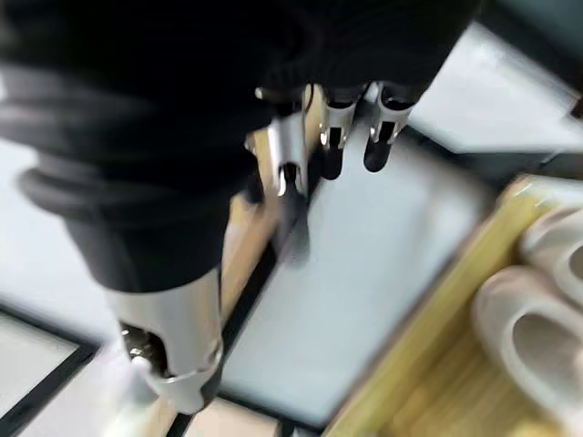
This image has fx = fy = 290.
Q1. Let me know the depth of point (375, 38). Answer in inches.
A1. Roughly 2.3 inches from the viewpoint.

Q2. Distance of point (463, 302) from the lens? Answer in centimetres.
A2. Around 38.2 centimetres.

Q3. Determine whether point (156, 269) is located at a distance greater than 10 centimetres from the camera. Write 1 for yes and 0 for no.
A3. 0

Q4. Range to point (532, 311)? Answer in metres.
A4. Roughly 0.274 metres.

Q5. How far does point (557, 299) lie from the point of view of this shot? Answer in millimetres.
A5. 268 millimetres.

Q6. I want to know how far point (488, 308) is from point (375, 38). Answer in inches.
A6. 14.7 inches

